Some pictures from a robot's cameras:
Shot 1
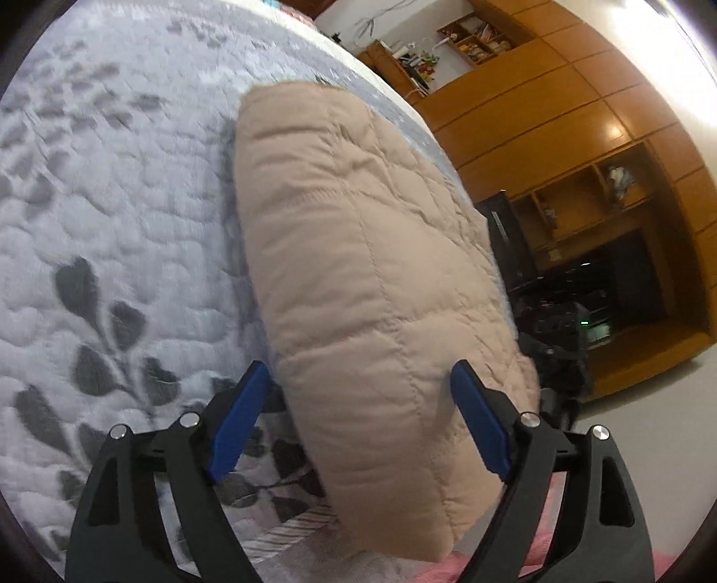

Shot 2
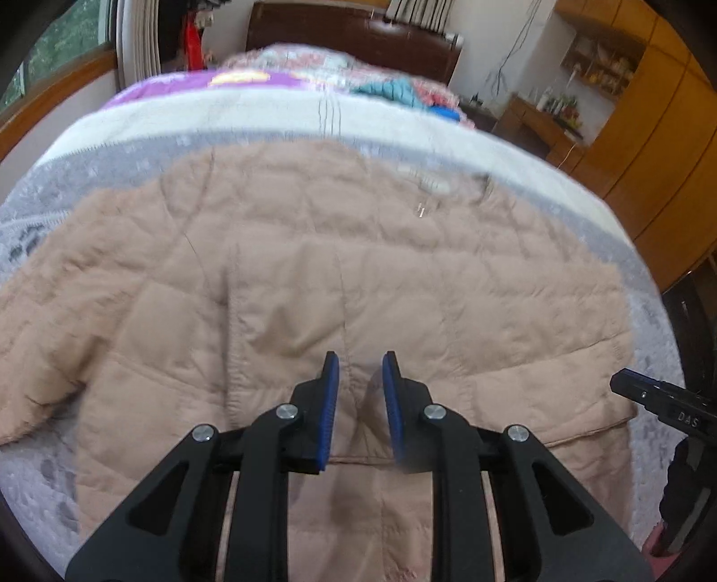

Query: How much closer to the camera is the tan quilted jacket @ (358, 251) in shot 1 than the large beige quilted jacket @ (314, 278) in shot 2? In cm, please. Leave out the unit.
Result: 4.4
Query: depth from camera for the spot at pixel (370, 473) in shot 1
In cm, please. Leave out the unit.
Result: 9.2
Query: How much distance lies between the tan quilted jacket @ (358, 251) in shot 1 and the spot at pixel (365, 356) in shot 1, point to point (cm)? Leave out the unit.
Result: 4.3
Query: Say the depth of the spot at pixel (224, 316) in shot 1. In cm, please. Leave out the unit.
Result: 11.1
